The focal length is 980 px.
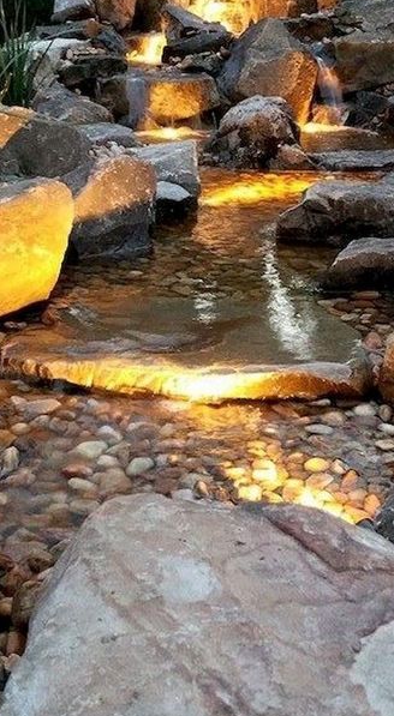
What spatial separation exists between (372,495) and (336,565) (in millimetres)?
881

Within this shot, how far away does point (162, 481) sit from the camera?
7.25 feet

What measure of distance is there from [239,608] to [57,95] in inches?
208

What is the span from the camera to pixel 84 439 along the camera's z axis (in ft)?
7.89

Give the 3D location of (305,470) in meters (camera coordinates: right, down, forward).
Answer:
(0.25, 0.26, 2.26)

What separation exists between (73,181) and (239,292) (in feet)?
3.17

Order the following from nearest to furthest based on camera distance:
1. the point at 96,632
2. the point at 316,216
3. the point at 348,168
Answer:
the point at 96,632, the point at 316,216, the point at 348,168

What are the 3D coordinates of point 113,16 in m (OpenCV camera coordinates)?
(-0.74, -3.02, 8.53)

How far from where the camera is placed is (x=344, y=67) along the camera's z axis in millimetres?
7611

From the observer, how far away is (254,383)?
8.57 ft

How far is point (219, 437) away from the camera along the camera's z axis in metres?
2.42

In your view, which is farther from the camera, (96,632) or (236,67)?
(236,67)

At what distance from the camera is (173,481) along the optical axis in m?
2.21

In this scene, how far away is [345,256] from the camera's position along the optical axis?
3.49 metres

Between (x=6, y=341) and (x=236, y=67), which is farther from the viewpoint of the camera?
(x=236, y=67)

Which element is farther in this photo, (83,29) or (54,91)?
(83,29)

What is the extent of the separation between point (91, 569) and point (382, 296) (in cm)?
233

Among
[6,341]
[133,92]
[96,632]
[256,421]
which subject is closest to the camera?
[96,632]

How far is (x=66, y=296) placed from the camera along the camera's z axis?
342 cm

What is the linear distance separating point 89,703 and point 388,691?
0.32 meters

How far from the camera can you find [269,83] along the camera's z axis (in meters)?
6.78

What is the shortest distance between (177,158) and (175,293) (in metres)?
1.53

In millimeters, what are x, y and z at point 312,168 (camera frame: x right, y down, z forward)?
(676, -1107, 5686)
